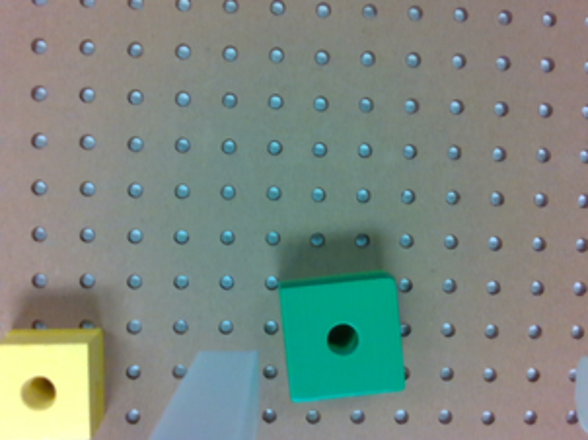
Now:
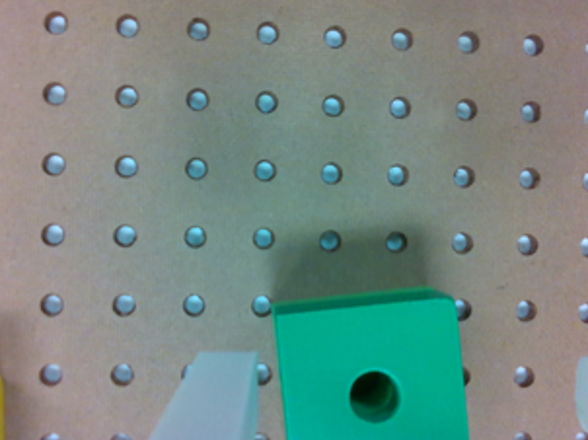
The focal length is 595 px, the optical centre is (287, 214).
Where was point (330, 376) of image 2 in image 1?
[314, 327]
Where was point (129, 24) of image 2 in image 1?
[183, 96]
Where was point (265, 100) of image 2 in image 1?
[274, 145]
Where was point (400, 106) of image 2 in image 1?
[365, 148]
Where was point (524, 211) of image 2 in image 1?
[449, 219]
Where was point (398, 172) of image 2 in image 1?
[364, 193]
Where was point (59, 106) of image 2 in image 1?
[138, 151]
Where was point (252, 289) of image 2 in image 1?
[265, 271]
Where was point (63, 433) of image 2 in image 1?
[141, 364]
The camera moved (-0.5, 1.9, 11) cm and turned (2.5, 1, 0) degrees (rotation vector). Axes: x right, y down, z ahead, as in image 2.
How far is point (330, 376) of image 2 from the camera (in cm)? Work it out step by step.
In image 1: (314, 327)
Lens distortion: small
Corrected for the turn = (314, 327) rotated by (-2.5, -1, 0) degrees = (304, 354)
Shift in x = 304 - 330 = -26 px
Pixels from centre = 304 - 287 = 17 px
Depth = (focal length * move right - pixels from centre * move ahead) / shift = (595 * (-0.5) - 17 * 11) / (-26) = (-297.5 - 187) / (-26) = -484.5 / (-26) = 18.6 cm
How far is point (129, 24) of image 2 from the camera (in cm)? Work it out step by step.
In image 1: (183, 96)
Lens distortion: small
Corrected for the turn = (183, 96) rotated by (-2.5, -1, 0) degrees = (173, 122)
Shift in y = 122 - 24 = 98 px
Pixels from centre = 122 - 214 = -92 px
Depth = (focal length * move down - pixels from centre * move ahead) / shift = (595 * 1.9 - (-92) * 11) / 98 = (1130.5 - (-1012)) / 98 = 2142.5 / 98 = 21.9 cm
